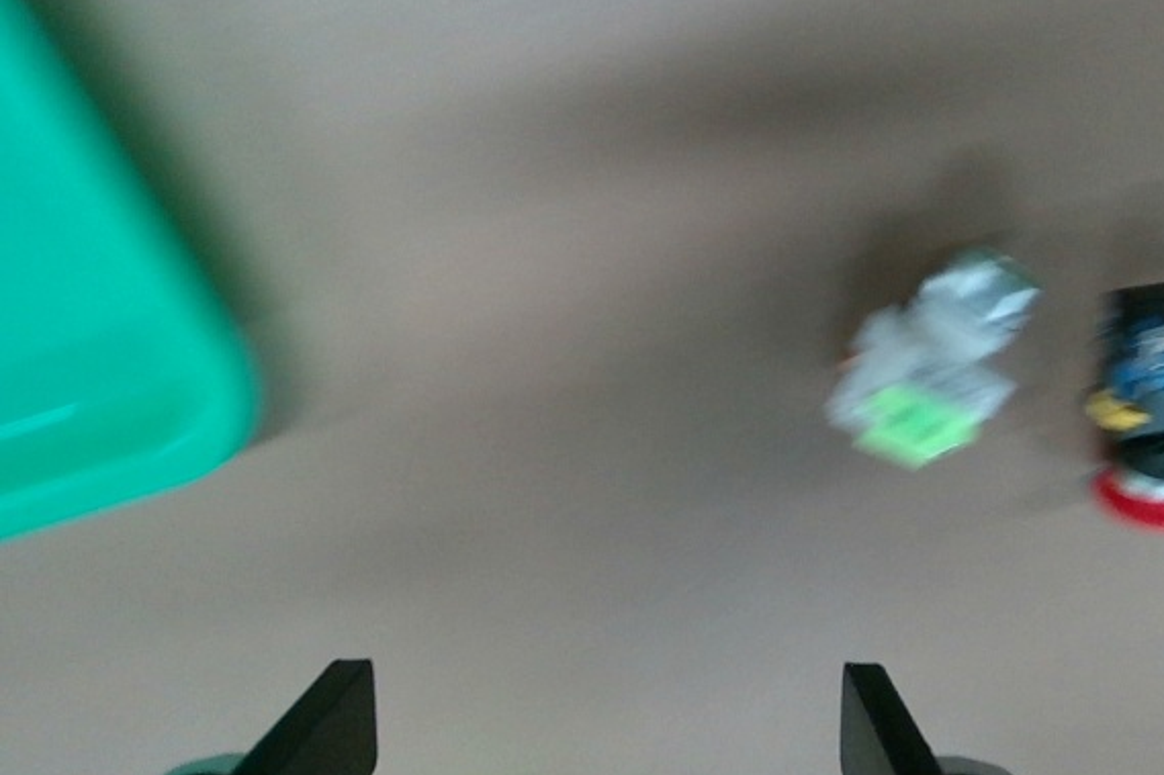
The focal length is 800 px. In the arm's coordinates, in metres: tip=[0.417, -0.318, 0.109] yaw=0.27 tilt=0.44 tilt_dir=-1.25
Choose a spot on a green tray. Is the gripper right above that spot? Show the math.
Green tray: pixel (129, 391)
Where the gripper would land: (619, 386)
Gap right in the image ≈ -0.161 m
Gap up in the image ≈ 0.006 m
Image right, in the arm's axes = (cos(yaw), sin(yaw)) = (cos(0.27), sin(0.27)) = (0.964, 0.267)
Image up, in the arm's axes = (-sin(yaw), cos(yaw)) = (-0.267, 0.964)
Move = gap right * image right + gap up * image up = -0.161 * (0.964, 0.267) + 0.006 * (-0.267, 0.964) = (-0.157, -0.037) m
Goal = tip + move = (0.417, -0.318) + (-0.157, -0.037) = (0.260, -0.355) m
Length of the move = sqrt((-0.157)^2 + (-0.037)^2) = 0.161 m
Lined up (within 0.02 m)? 0.161 >= 0.02, so no
